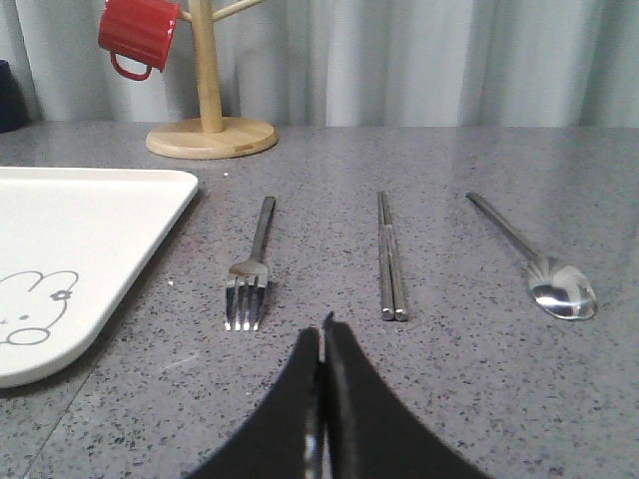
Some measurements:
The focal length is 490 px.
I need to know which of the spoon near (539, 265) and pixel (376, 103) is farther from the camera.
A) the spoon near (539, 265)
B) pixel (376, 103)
B
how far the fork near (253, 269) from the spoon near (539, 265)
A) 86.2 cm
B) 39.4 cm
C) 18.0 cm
C
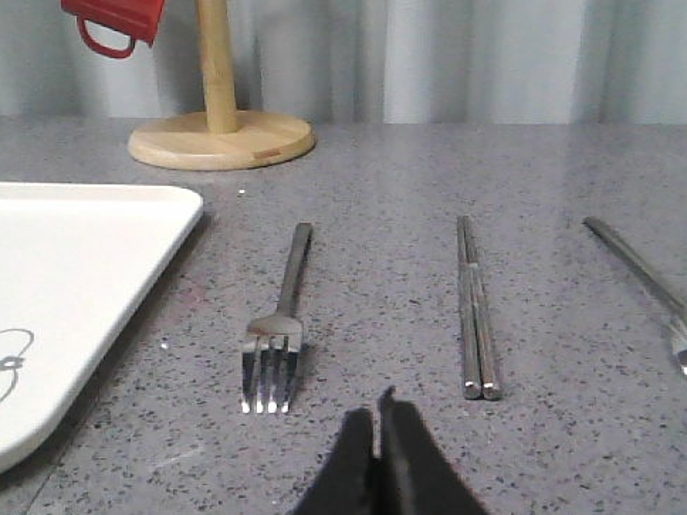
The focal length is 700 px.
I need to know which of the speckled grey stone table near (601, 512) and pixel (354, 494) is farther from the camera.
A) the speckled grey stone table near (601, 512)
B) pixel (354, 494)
A
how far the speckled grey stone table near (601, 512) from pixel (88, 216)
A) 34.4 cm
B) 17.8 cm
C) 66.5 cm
A
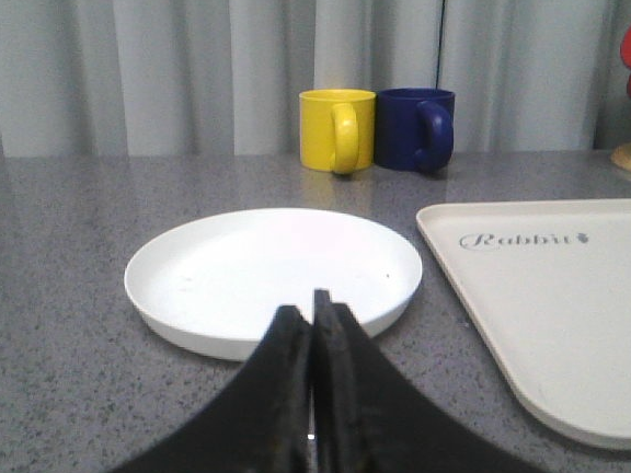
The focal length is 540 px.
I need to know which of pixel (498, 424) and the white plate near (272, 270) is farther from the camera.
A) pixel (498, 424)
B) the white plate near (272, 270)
B
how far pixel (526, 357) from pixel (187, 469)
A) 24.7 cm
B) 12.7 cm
A
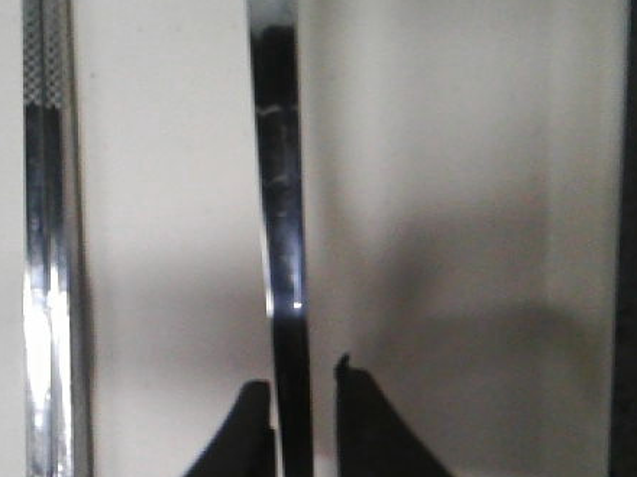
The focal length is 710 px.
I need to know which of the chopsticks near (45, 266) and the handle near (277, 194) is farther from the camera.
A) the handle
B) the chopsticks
B
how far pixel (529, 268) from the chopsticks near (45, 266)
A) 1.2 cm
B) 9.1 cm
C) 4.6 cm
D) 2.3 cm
B
